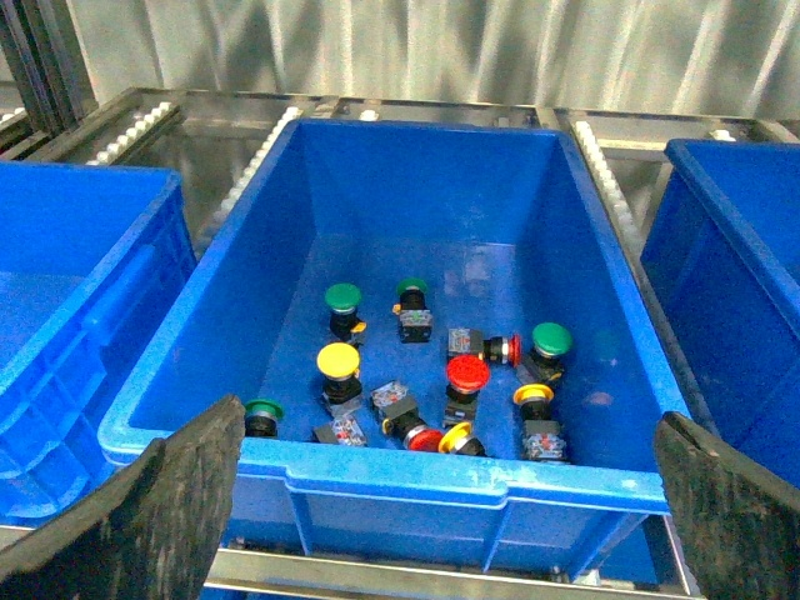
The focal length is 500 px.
Setting something down next to the yellow button at column 336, row 361 but not between the red button at column 468, row 374 and the yellow button at column 336, row 361, which side of the yellow button at column 336, row 361 should it go, left or right?
Answer: left
If something were placed exactly halfway between the red button at column 468, row 374 and the yellow button at column 336, row 361, would it appear to the right of the red button at column 468, row 374?
Answer: no
